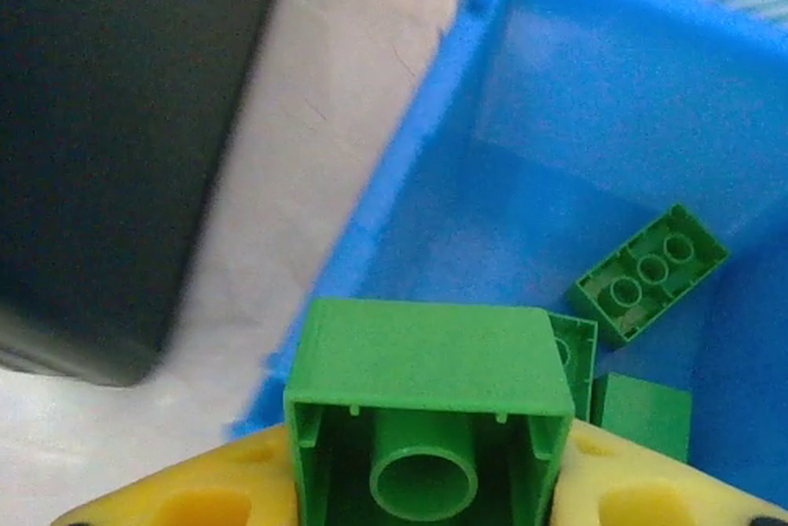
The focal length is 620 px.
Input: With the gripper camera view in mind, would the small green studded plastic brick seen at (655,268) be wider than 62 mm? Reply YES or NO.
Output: NO.
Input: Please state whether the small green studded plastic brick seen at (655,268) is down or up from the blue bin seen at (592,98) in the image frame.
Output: down
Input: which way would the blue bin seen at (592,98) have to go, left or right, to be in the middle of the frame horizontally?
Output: left
